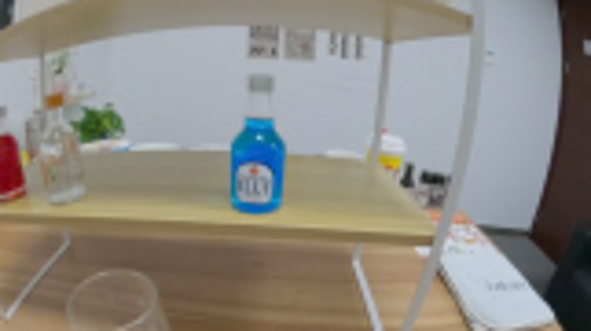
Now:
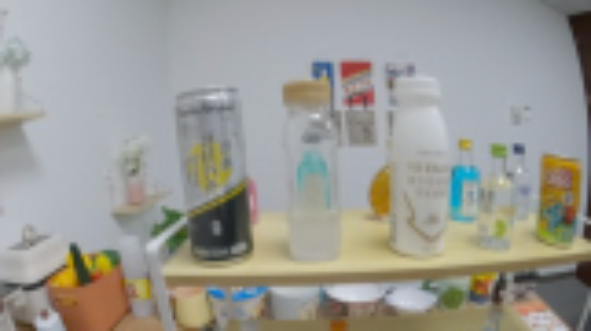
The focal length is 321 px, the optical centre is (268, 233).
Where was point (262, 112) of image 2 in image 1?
hidden
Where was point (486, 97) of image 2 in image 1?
hidden
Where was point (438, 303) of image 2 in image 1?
hidden
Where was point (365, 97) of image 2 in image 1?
hidden
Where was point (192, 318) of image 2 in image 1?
hidden
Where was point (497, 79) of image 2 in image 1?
hidden
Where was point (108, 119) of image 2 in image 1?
hidden
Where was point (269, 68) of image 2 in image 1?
out of view
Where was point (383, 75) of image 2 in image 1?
out of view
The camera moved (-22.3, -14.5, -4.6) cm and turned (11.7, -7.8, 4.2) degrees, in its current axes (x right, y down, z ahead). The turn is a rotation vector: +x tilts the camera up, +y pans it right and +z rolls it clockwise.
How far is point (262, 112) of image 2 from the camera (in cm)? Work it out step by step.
Match in image 1: hidden, so can't triangulate
Estimated depth ≈ 194.1 cm
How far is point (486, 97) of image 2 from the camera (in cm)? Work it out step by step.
Match in image 1: hidden, so can't triangulate
Estimated depth ≈ 169.0 cm
